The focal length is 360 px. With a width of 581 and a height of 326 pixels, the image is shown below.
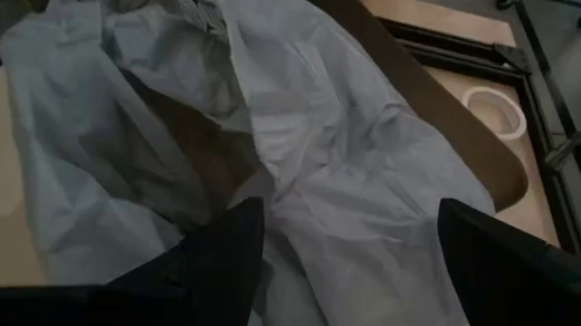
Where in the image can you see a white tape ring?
(497, 112)

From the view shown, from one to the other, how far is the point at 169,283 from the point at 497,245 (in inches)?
2.48

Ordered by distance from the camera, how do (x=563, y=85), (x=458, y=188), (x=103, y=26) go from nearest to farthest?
(x=458, y=188)
(x=103, y=26)
(x=563, y=85)

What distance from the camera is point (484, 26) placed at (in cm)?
65.4

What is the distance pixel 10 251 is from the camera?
1.148 feet

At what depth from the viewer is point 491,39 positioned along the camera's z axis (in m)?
0.634

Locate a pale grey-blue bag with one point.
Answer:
[289, 161]

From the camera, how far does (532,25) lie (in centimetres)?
212.4

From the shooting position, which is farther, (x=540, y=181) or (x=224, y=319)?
(x=540, y=181)

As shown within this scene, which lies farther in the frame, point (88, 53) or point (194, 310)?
point (88, 53)

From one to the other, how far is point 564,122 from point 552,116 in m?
0.064

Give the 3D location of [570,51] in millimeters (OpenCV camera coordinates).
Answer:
(1664, -660, 2020)

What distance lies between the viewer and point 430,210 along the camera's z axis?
5.41 inches

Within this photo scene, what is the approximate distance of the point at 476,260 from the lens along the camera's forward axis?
8.0 centimetres

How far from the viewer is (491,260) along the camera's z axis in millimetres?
74

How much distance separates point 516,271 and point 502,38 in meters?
0.720

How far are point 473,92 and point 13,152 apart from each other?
59.4 centimetres

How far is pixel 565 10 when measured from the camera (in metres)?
2.271

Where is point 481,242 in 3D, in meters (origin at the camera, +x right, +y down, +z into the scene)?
(0.042, 0.018, 0.077)
